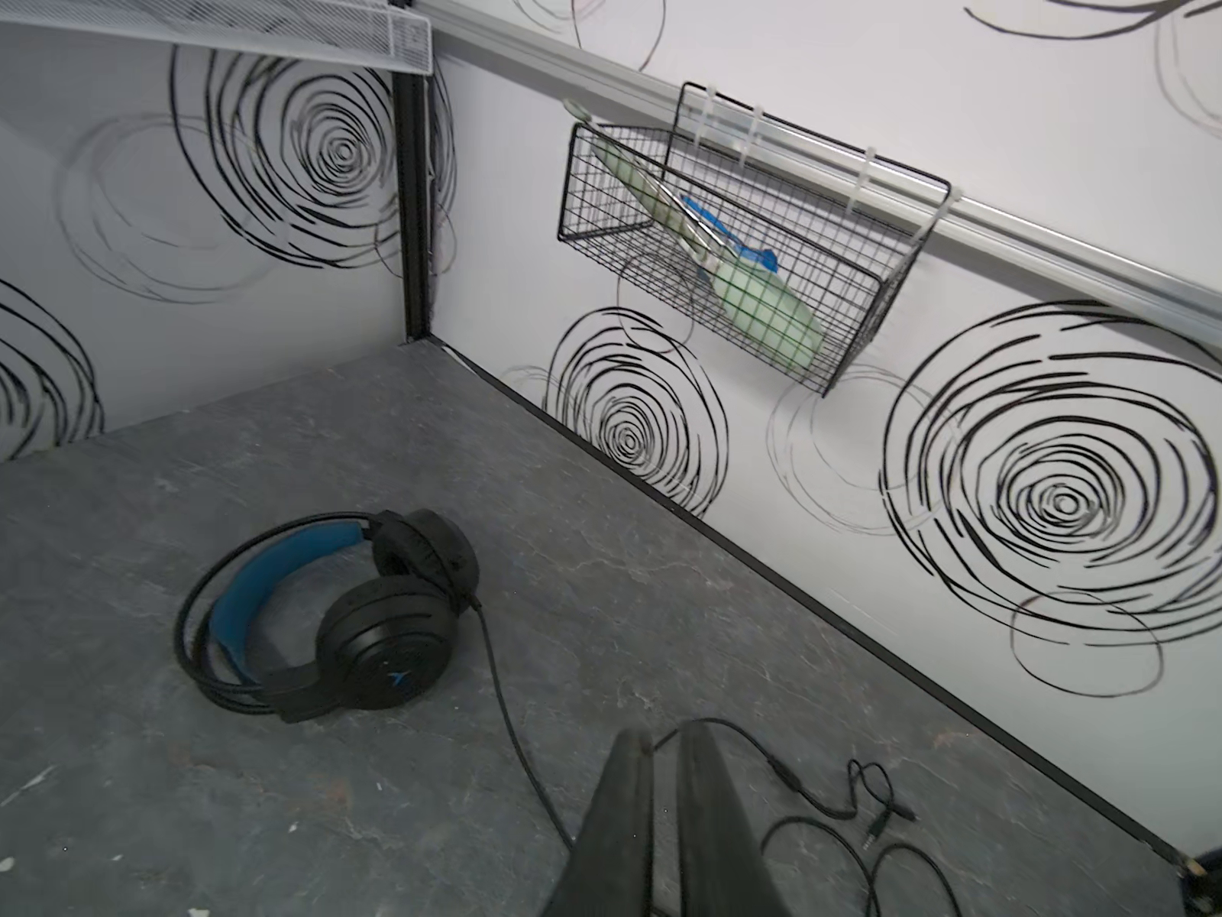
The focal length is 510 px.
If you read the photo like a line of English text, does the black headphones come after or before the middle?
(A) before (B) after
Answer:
(A) before
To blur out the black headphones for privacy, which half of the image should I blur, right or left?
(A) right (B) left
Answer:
(B) left
